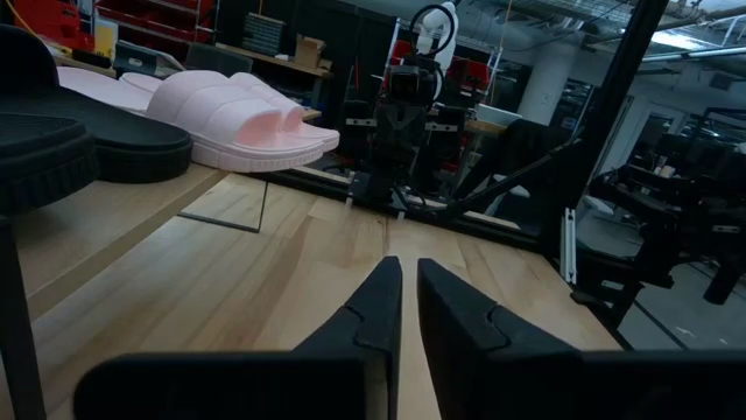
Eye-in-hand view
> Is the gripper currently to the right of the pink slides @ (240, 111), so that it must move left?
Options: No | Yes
Yes
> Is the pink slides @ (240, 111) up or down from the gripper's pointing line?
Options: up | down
up
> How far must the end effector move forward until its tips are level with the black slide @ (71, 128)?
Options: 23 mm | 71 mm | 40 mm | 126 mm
71 mm
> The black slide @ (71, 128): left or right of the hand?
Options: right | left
left
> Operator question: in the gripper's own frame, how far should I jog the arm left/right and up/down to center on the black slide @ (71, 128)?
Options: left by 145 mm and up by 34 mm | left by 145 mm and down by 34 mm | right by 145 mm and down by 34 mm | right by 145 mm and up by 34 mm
left by 145 mm and up by 34 mm
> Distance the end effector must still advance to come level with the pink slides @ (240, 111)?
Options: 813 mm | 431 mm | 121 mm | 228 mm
228 mm
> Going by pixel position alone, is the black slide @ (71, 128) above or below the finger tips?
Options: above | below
above
